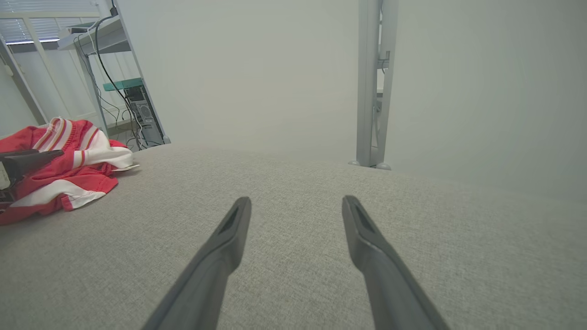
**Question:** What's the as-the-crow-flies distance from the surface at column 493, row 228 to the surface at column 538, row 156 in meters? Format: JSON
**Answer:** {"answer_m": 0.386}

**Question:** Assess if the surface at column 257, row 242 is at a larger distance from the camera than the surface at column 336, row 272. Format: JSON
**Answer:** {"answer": true}

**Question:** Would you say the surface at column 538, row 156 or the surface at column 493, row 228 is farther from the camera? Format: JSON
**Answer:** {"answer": "surface at column 538, row 156"}

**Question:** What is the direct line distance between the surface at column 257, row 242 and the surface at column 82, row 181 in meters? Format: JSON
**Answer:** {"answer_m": 0.290}

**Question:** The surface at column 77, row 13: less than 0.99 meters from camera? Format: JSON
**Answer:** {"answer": false}

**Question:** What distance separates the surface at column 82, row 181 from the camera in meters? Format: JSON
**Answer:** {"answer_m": 0.306}

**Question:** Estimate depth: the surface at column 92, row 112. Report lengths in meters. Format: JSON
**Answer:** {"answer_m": 2.246}

